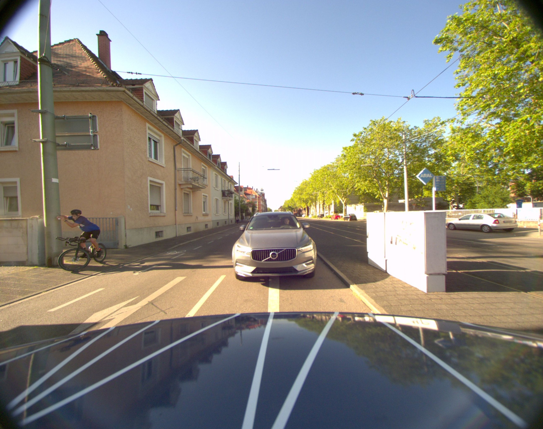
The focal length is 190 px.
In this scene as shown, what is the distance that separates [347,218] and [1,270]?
141 ft

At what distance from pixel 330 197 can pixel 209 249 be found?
4491cm

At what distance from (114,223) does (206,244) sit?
14.9 ft

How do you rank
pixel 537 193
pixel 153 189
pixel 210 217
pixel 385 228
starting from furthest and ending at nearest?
pixel 537 193 > pixel 210 217 > pixel 153 189 > pixel 385 228

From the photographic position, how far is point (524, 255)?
20.4 ft

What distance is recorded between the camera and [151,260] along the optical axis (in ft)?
26.1

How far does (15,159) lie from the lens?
9200mm

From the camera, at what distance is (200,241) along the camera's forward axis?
1316cm

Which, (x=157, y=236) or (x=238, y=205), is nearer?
(x=157, y=236)

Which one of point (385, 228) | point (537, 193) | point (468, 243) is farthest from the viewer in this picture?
point (537, 193)

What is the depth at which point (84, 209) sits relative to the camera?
923cm

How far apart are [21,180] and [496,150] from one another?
28521 mm

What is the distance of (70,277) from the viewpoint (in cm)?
551

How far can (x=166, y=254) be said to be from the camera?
9.01 m

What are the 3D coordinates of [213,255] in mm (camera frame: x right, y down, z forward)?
(-2581, 1695, 8395)

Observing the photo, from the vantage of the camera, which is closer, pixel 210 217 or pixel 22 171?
pixel 22 171

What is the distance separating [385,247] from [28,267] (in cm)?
1010

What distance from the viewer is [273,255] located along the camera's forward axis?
3.68 metres

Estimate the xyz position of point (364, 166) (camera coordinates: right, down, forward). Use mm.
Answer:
(12027, -6580, 24901)

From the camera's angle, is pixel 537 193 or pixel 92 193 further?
pixel 537 193

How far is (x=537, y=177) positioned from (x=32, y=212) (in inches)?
2956

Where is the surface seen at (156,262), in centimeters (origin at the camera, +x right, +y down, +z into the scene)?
(-451, 177, 740)

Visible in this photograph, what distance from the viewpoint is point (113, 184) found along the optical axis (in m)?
9.19
